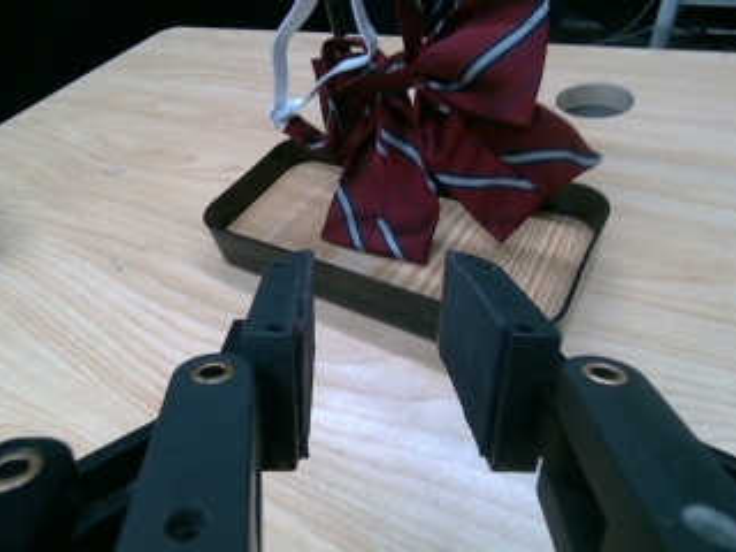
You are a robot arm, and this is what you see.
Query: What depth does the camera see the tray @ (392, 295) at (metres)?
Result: 0.224 metres.
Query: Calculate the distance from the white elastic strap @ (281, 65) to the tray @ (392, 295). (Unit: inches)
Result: 4.7 inches.
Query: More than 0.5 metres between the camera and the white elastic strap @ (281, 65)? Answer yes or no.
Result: No.
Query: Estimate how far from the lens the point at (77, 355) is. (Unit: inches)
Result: 10.3 inches.
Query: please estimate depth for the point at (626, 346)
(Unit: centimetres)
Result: 21.8 centimetres.
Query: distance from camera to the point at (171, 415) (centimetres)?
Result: 6.1 centimetres.
